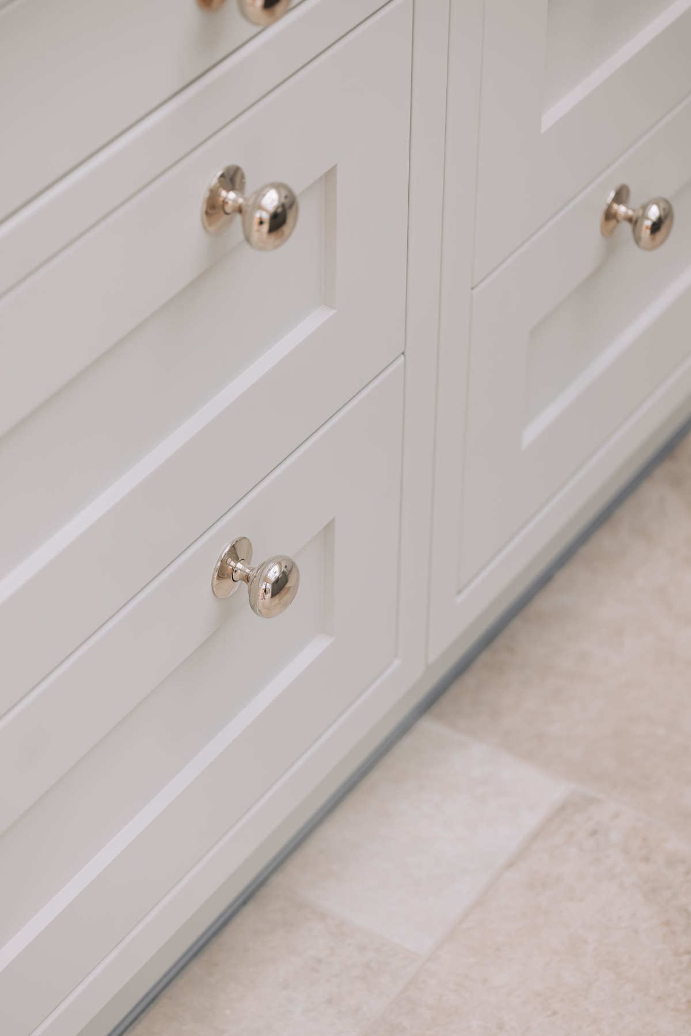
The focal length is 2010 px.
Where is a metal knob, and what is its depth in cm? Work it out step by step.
Position in the image: (253, 209)
Opposite edges: (206, 193), (294, 226)
Span in pixels = √((294 − 206)² + (226 − 193)²) = 94 px
Real span ≈ 3.8 cm
Distance from the camera = focal length × real span / span in pixels = 2010 × 3.8 / 94 = 81.3 cm
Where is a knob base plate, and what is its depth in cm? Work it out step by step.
Position in the image: (220, 197)
Opposite edges: (208, 232), (234, 166)
Span in pixels = √((234 − 208)² + (232 − 166)²) = 71 px
Real span ≈ 2.9 cm
Distance from the camera = focal length × real span / span in pixels = 2010 × 2.9 / 71 = 82.1 cm
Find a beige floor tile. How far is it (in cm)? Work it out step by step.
Position in the image: (421, 836)
Opposite edges: (315, 902), (531, 767)
Span in pixels = √((531 − 315)² + (902 − 767)²) = 255 px
Real span ≈ 15.0 cm
Distance from the camera = focal length × real span / span in pixels = 2010 × 15.0 / 255 = 118.2 cm
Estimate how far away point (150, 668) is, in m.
0.91
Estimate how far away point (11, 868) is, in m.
0.88
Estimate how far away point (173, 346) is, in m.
0.85
